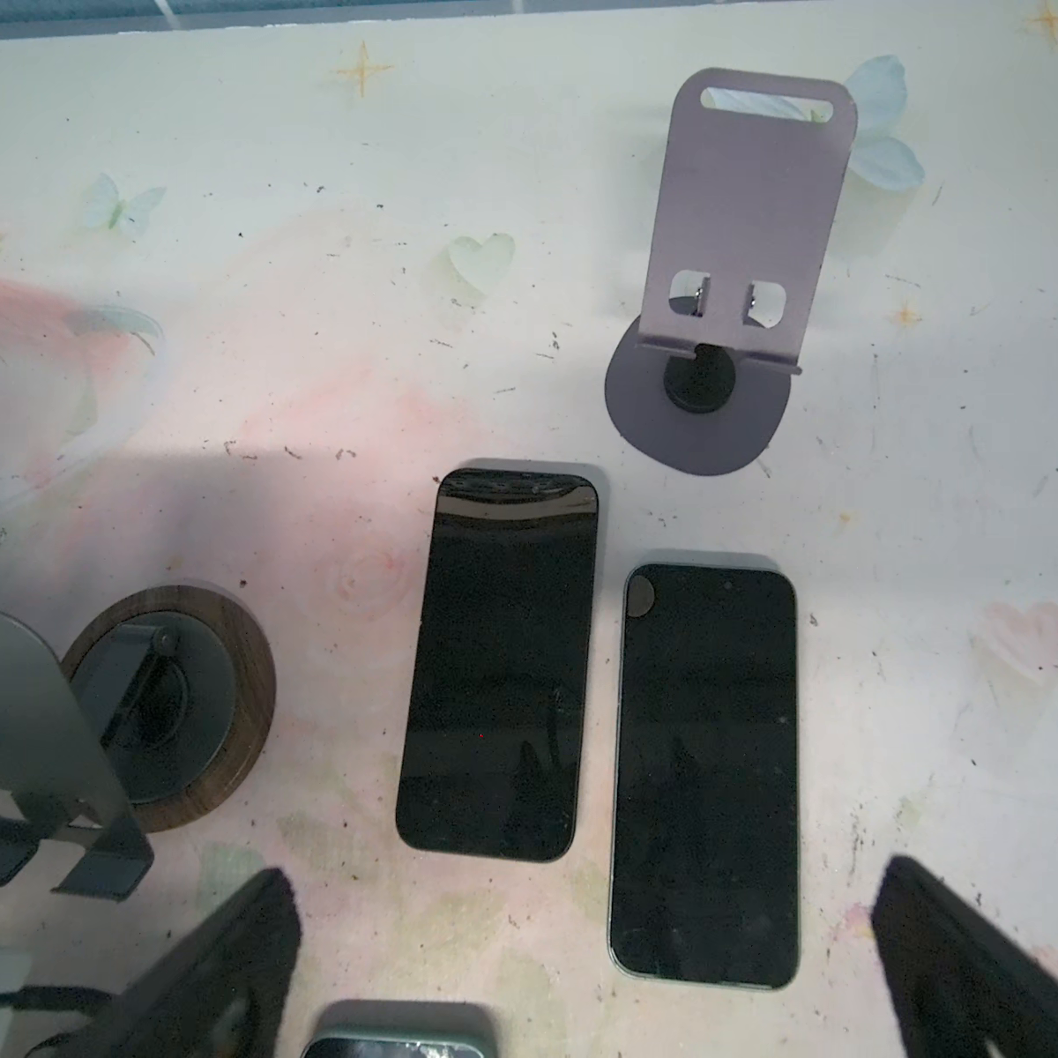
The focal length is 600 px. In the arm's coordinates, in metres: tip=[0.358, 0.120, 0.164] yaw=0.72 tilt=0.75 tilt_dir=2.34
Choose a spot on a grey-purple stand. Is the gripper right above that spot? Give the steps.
Grey-purple stand: at (735, 167)
Spot straight below the gripper: (587, 797)
Offset right in the image ≈ 0.051 m
Offset up in the image ≈ 0.193 m
Image right, in the arm's axes = (cos(yaw), sin(yaw)) = (cos(0.72), sin(0.72)) = (0.752, 0.659)
Image up, in the arm's axes = (-sin(yaw), cos(yaw)) = (-0.659, 0.752)
Move = offset right × image right + offset up × image up = 0.051 × (0.752, 0.659) + 0.193 × (-0.659, 0.752) = (-0.089, 0.179) m
Target = tip + move = (0.358, 0.120) + (-0.089, 0.179) = (0.269, 0.299) m
Distance to move = √((-0.089)² + 0.179²) = 0.200 m
Lined up (within 0.02 m)? 0.200 ≥ 0.02, so no
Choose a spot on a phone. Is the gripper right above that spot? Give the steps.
Phone: at (488, 780)
Spot straight below the gripper: (587, 797)
Offset right in the image ≈ -0.039 m
Offset up in the image ≈ 0.006 m
Image right, in the arm's axes = (cos(yaw), sin(yaw)) = (cos(0.72), sin(0.72)) = (0.752, 0.659)
Image up, in the arm's axes = (-sin(yaw), cos(yaw)) = (-0.659, 0.752)
Move = offset right × image right + offset up × image up = -0.039 × (0.752, 0.659) + 0.006 × (-0.659, 0.752) = (-0.033, -0.021) m
Target = tip + move = (0.358, 0.120) + (-0.033, -0.021) = (0.325, 0.099) m
Distance to move = √((-0.033)² + (-0.021)²) = 0.039 m
Lined up (within 0.02 m)? 0.039 ≥ 0.02, so no
